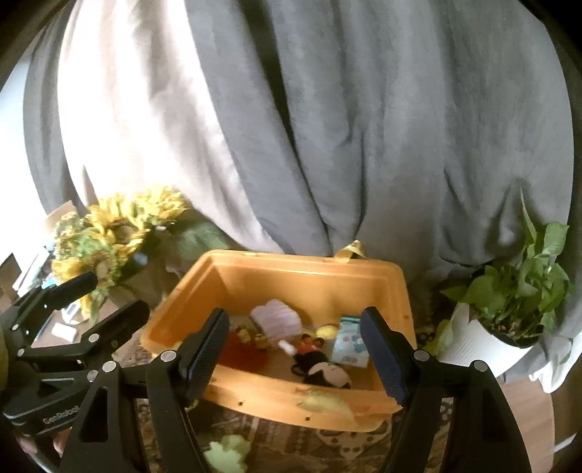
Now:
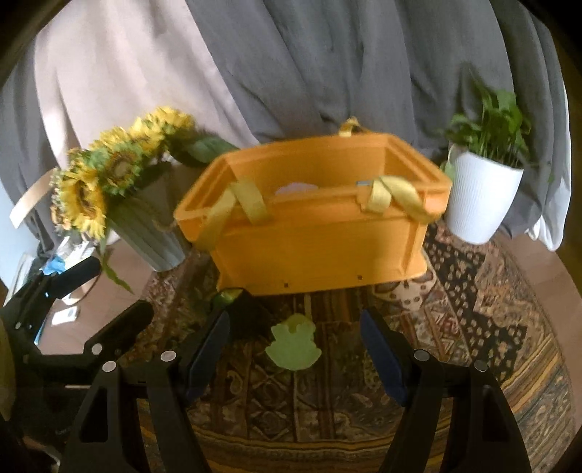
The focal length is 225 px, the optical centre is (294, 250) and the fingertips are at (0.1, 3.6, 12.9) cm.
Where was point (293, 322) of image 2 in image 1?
[229, 444]
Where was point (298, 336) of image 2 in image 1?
[229, 456]
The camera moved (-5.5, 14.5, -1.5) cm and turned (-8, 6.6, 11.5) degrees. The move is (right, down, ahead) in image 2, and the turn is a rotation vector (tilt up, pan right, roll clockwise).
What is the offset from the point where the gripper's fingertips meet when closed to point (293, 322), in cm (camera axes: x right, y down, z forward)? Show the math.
Match in image 1: (229, 444)
Lens distortion: too large to triangulate
Depth by eye ≈ 22.3 cm
Right of the camera ≈ -0.1 cm
Down from the camera ≈ 7.5 cm
Offset = (right, down, depth) − fingertips = (-0.1, 7.5, 22.3) − (0.1, 3.6, 12.9) = (-0.2, 3.9, 9.4) cm
Between the fingers? no
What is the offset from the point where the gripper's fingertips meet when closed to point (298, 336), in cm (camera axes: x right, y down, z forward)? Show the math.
Match in image 1: (229, 456)
Lens distortion: too large to triangulate
Depth by eye ≈ 21.2 cm
Right of the camera ≈ 0.4 cm
Down from the camera ≈ 8.6 cm
Offset = (right, down, depth) − fingertips = (0.4, 8.6, 21.2) − (0.1, 3.6, 12.9) = (0.3, 5.0, 8.3) cm
Between the fingers? no
